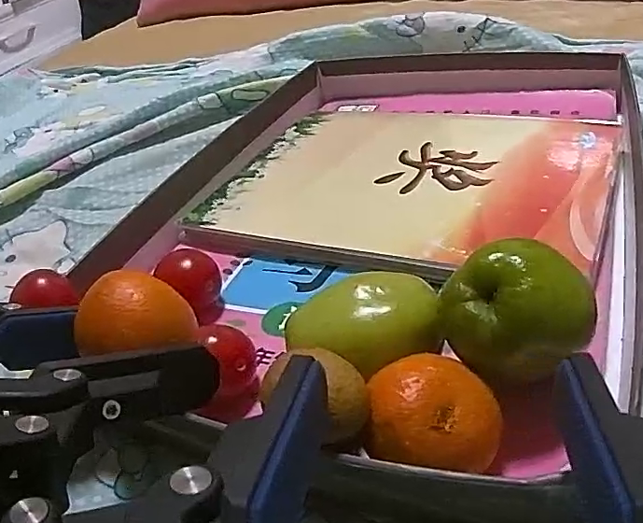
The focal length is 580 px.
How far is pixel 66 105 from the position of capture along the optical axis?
0.58m

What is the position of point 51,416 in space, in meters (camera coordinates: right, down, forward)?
(-0.061, 0.034, 0.113)

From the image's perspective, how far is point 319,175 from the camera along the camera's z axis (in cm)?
30.1

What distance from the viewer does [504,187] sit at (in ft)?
0.82

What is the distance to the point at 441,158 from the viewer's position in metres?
0.29

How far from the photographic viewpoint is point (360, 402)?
0.14 metres

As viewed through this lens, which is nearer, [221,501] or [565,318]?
[221,501]

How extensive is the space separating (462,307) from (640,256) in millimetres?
77

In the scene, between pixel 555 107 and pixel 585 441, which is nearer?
pixel 585 441

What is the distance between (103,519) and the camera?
0.08 m

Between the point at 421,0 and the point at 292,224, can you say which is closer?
the point at 292,224

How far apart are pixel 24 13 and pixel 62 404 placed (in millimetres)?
1777

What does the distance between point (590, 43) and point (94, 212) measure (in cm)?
40.2

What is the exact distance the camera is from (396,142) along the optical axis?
1.031 feet

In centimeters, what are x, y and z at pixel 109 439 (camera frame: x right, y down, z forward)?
(-8.4, 6.8, 20.4)

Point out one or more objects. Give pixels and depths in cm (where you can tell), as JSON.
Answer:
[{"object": "kiwi", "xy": [333, 389]}, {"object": "green apples", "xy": [515, 310], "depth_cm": 14.2}]

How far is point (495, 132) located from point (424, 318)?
172 mm

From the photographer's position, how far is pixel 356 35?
0.48 m
